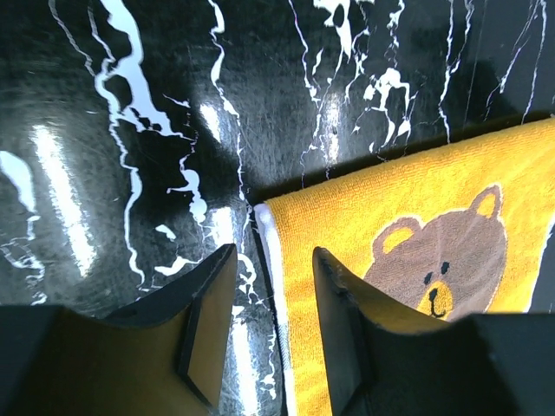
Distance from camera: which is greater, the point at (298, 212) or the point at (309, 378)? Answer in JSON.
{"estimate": "point at (309, 378)"}

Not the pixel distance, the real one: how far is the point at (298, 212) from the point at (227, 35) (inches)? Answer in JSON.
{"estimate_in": 3}

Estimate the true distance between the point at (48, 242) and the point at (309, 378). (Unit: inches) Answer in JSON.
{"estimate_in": 7}

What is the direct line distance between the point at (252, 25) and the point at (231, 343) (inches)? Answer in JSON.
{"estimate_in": 7}

